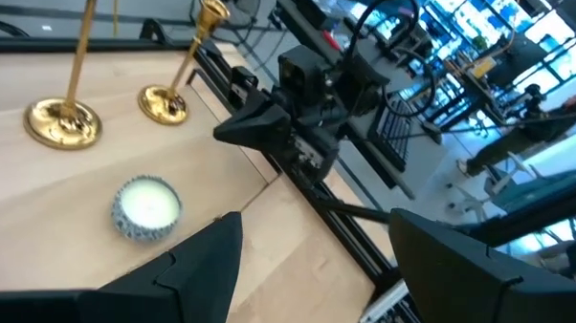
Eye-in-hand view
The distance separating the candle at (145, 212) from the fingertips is 227 millimetres.
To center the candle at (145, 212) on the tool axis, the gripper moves 141 millimetres left and 83 millimetres down.
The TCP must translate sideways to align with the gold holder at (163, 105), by 172 millimetres left.
